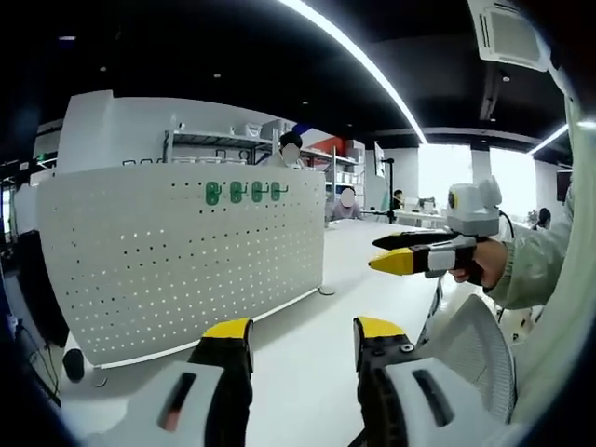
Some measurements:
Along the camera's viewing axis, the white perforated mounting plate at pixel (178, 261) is 30.3 cm out.
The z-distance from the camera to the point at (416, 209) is 352.4 cm.
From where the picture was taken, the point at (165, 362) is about 25.2 cm away.
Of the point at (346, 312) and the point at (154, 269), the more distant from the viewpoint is the point at (346, 312).
